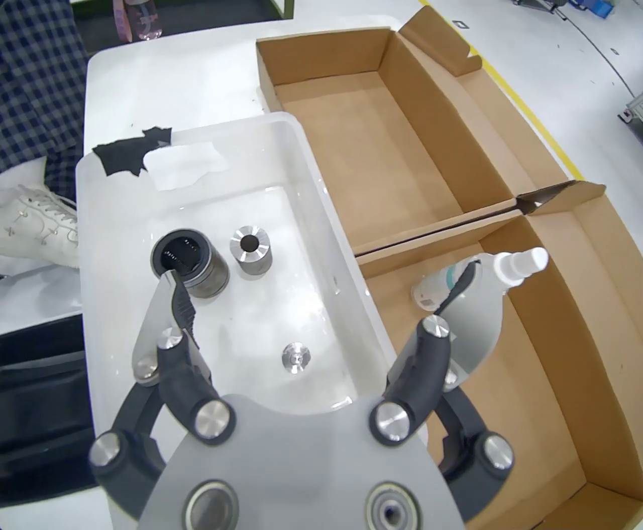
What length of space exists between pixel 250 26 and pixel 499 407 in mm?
699

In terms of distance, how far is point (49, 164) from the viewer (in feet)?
1.277

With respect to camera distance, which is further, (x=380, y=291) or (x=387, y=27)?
(x=387, y=27)

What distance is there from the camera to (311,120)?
0.350 m

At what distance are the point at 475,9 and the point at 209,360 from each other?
326.2 centimetres

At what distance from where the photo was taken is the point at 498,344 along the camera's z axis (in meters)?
0.268

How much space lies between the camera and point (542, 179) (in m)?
0.382

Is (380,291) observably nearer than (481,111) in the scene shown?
Yes

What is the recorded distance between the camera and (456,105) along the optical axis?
0.301 meters

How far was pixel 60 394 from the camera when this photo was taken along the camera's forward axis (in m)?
0.456

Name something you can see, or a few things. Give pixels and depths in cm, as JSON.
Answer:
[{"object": "knob", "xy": [296, 357], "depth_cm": 20.6}]

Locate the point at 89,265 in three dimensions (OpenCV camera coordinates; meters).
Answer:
(-0.168, 0.006, 0.177)

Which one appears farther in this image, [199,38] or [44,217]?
[199,38]

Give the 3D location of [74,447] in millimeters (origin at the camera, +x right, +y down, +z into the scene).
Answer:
(-474, 382, 437)

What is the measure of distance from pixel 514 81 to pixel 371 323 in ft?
7.634

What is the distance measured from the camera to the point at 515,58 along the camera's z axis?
165.4cm

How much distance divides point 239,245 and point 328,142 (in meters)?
0.210

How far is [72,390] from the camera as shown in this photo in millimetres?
466
